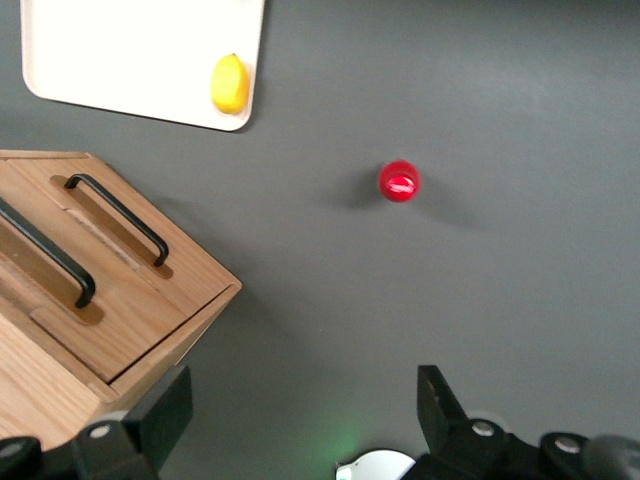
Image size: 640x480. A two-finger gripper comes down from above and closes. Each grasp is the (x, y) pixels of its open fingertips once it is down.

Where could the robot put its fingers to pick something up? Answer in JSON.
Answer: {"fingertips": [[205, 84], [261, 88]]}

